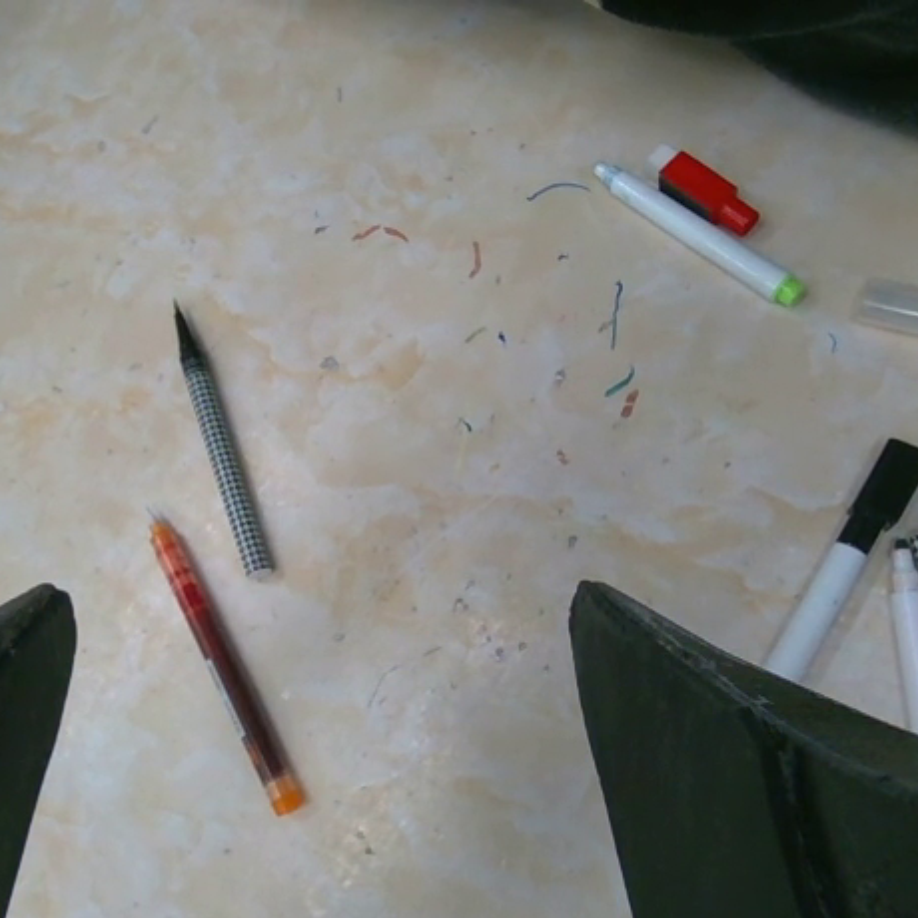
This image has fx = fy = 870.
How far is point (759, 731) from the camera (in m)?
0.086
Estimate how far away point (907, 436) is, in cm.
25.2
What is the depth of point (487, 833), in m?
0.265
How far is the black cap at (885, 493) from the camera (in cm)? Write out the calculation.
Real span: about 3.2 cm
Edge pixels: (856, 547), (912, 446)
Span in the image = sqrt((912 - 856)^2 + (547 - 446)^2) = 115 px
Distance = focal length * real span / span in the image = 870 * 3.2 / 115 = 24.2 cm
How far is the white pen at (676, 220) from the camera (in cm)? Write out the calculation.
Real span: about 8.1 cm
Edge pixels: (595, 169), (799, 299)
Span in the image = sqrt((799 - 595)^2 + (299 - 169)^2) = 242 px
Distance = focal length * real span / span in the image = 870 * 8.1 / 242 = 29.1 cm
